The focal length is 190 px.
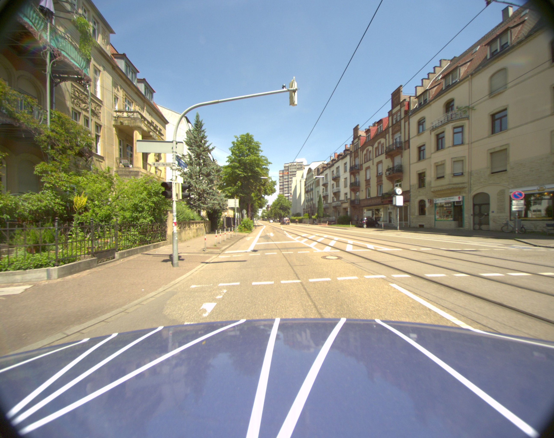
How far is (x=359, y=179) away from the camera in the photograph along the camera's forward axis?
39.2m

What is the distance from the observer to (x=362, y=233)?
23.9 m

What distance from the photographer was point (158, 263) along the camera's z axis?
747 cm

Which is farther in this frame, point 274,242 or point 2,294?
point 274,242

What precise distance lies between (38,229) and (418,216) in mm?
33001

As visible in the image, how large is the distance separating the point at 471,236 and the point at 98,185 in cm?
2611

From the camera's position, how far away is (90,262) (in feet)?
22.2

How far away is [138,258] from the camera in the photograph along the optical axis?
26.5 feet

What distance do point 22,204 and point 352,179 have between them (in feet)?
145

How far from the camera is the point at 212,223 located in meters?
24.1

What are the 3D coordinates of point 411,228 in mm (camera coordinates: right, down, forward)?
(17904, 979, 26154)

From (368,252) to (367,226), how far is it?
73.1 ft

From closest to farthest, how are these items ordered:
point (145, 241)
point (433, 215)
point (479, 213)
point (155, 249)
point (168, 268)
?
point (168, 268) → point (145, 241) → point (155, 249) → point (479, 213) → point (433, 215)

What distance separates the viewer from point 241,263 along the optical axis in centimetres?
769

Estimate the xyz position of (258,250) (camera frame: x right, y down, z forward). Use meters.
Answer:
(-1.05, 1.61, 10.66)

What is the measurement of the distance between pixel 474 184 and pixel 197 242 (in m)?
25.7

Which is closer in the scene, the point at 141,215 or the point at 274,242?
the point at 141,215

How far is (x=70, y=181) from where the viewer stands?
896 centimetres

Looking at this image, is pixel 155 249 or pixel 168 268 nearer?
pixel 168 268

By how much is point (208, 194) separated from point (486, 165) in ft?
86.6

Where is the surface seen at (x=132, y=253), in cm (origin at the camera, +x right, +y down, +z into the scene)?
(-589, 129, 785)

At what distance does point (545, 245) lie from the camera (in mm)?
10917

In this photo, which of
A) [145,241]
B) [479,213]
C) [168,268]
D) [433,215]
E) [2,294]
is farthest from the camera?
[433,215]
